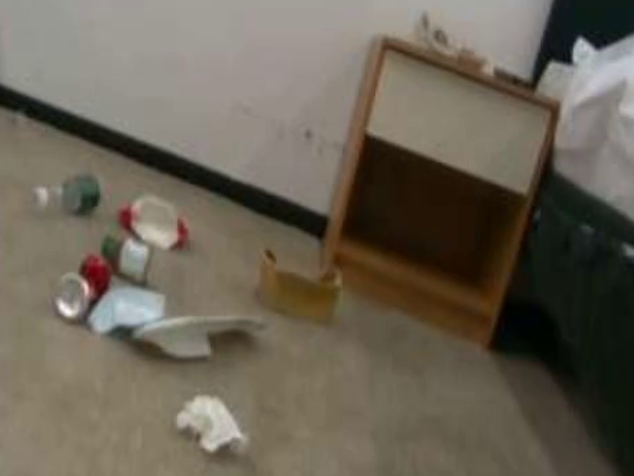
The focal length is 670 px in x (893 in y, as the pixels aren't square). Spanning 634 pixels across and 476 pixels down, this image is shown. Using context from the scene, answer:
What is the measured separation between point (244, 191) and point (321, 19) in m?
0.41

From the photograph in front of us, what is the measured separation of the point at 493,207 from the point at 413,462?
0.84 meters

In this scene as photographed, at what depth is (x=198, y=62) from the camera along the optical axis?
1824mm

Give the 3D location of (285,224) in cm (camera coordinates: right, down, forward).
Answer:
(-9.6, -2.7, 186.9)

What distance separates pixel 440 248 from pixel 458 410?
642mm

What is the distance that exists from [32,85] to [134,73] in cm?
30.7

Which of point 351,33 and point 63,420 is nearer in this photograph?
point 63,420

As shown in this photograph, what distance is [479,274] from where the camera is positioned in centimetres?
174.5

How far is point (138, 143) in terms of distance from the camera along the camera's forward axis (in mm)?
1857

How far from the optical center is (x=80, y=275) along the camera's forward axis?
41.27 inches

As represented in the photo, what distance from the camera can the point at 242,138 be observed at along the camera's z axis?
1.85 metres

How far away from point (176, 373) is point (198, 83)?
38.70 inches

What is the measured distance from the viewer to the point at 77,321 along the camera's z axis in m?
0.99

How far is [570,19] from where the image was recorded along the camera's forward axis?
1755mm

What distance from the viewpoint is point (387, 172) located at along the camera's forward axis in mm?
1826

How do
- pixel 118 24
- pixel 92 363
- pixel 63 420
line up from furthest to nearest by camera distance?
pixel 118 24
pixel 92 363
pixel 63 420

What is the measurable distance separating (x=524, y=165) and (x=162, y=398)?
0.95m

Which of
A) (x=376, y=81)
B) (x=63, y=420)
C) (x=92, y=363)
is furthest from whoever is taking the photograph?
(x=376, y=81)

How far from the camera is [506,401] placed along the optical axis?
1.38 m

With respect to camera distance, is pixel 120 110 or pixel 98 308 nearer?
pixel 98 308

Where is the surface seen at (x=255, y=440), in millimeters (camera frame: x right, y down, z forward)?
(-88, 209, 913)

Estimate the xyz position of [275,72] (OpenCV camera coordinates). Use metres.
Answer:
(-0.119, -0.339, 1.828)
